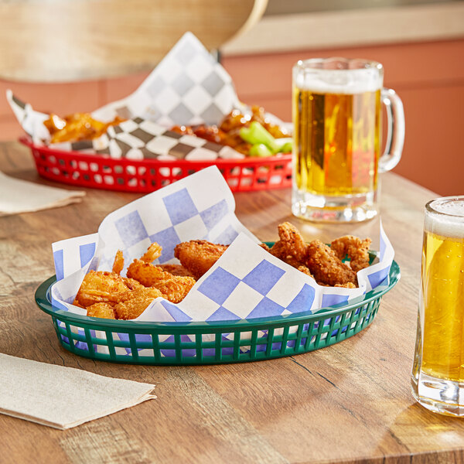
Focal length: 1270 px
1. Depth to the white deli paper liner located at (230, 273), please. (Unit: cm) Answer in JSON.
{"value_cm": 85.3}
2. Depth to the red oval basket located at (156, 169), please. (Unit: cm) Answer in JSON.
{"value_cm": 129.1}
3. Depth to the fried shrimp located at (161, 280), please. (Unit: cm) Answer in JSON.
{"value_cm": 90.6}
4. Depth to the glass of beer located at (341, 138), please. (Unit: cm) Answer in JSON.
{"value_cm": 120.2}
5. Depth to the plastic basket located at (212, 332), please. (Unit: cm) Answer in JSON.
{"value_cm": 84.2}
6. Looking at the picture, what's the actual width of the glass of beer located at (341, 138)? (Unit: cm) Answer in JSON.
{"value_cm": 10.4}
